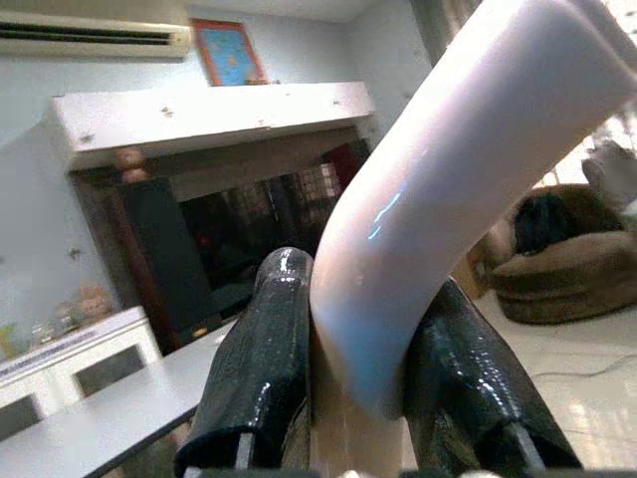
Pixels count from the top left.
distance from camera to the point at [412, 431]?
Around 7.1cm
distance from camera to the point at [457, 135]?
Around 6.1cm
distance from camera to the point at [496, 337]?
Around 7.3cm
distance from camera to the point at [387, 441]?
Around 7.7cm
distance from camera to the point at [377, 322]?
Around 6.5cm
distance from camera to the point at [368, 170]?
Around 6.7cm
